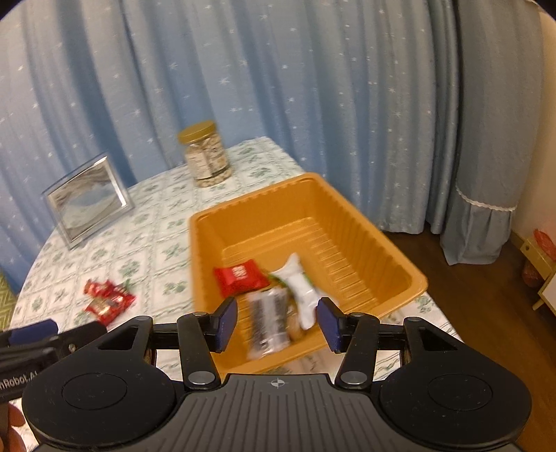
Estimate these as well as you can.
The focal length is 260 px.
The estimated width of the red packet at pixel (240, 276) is 3.8 cm.
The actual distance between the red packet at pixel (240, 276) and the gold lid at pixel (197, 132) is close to 37.1 cm.
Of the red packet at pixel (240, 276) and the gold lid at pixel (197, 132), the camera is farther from the gold lid.
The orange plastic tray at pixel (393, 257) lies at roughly 24.1 cm from the camera.
